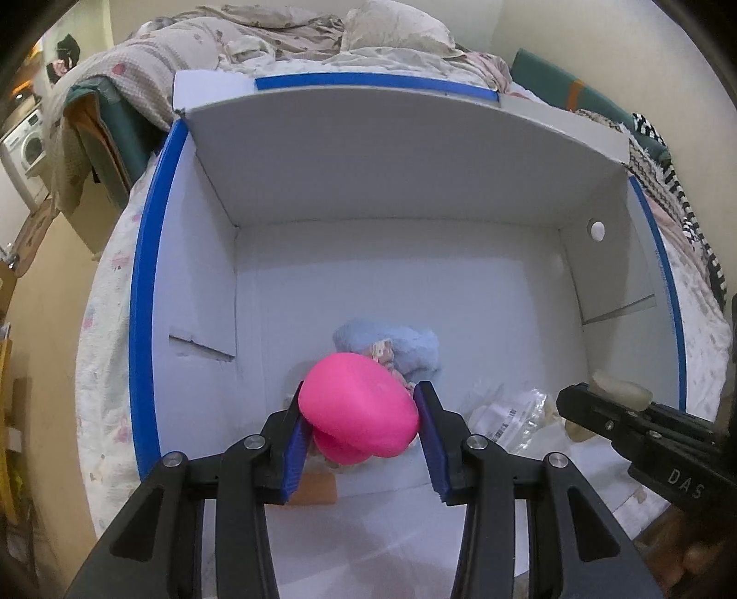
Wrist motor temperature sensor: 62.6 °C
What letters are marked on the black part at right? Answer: The letters DAS
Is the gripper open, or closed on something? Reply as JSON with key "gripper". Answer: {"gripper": "closed"}
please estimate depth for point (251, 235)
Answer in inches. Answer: 8.3
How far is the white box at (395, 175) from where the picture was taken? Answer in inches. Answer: 6.9
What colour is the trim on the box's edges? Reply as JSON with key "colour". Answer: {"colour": "blue"}
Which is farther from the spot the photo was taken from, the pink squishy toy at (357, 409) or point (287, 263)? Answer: point (287, 263)
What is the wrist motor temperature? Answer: The wrist motor temperature is 62.6 °C.
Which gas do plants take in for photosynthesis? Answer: Carbon dioxide
